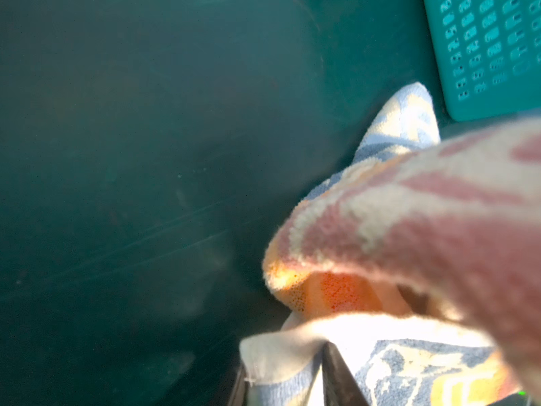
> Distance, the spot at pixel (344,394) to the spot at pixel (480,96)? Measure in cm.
25.1
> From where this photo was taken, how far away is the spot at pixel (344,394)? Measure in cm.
6.2
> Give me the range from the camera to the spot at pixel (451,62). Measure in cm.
20.2
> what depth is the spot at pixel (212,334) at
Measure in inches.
3.7
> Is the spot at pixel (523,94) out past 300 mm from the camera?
No
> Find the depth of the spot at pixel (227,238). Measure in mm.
101
